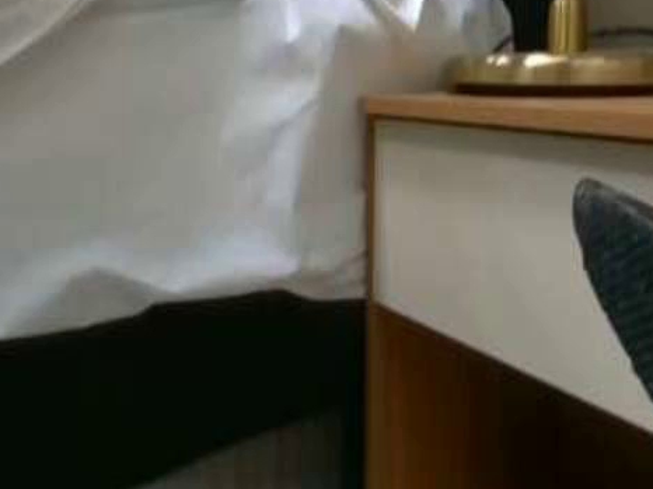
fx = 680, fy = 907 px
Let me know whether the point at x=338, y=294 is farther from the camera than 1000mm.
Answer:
no
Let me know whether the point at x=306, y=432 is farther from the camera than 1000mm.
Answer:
no
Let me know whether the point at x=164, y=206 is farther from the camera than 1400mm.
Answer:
no
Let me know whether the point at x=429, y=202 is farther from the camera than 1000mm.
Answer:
no
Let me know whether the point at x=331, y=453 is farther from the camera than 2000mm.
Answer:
no
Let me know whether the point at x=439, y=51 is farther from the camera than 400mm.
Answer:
yes
